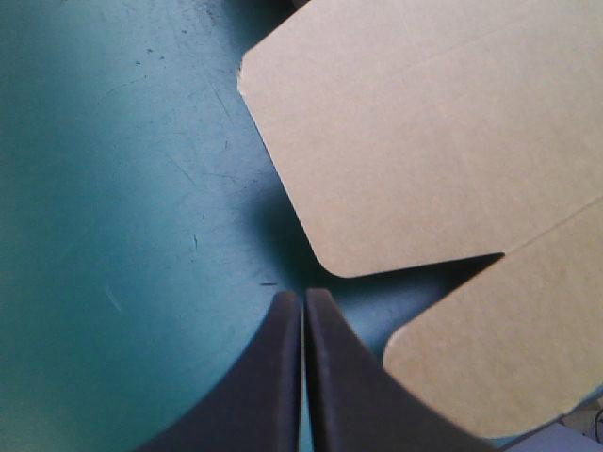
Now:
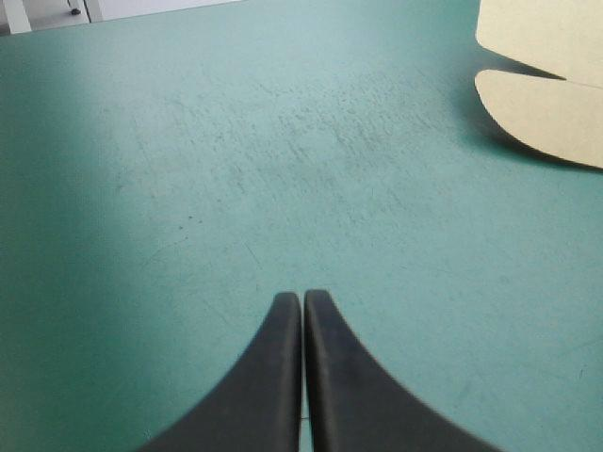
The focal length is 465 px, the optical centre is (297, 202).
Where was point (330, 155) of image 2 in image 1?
out of view
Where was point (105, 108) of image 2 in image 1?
out of view
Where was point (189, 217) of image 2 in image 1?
[148, 52]
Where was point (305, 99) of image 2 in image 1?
out of view
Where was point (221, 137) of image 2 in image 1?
out of view
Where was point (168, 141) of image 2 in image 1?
out of view
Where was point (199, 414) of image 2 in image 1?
on the gripper
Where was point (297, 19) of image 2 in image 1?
out of view
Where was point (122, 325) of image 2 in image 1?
[73, 175]
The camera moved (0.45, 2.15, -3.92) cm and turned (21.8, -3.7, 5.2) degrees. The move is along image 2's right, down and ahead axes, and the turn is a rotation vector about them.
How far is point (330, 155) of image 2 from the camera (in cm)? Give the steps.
Same point in image 1: out of view, so can't triangulate
Depth ≈ 46.1 cm
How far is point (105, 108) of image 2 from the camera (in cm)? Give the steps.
Same point in image 1: out of view, so can't triangulate
Depth ≈ 51.4 cm
